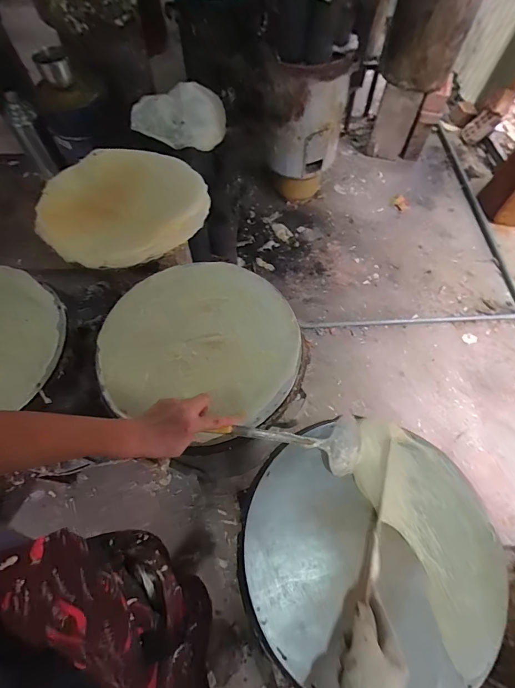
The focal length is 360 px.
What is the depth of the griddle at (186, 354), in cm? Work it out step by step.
Edge pixels: (96, 344), (302, 344)
Real size ≈ 40.5 cm
Size in the image = 302 − 96 = 206 px
Distance from the camera = focal length × real size ÷ size in the image = 360 × 40.5 ÷ 206 = 70.8 cm
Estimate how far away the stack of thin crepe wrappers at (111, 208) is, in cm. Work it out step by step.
Edge pixels: (35, 208), (209, 208)
Real size ≈ 43.2 cm
Size in the image = 209 − 35 = 174 px
Distance from the camera = focal length × real size ÷ size in the image = 360 × 43.2 ÷ 174 = 89.4 cm
